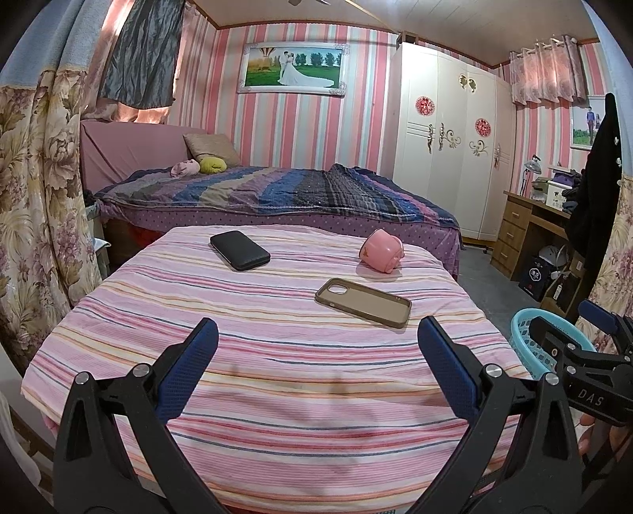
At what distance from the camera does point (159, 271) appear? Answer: 40 centimeters
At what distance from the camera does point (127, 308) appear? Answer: 29 centimeters
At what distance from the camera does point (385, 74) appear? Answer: 237 centimeters
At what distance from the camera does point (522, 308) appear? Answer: 124 centimeters
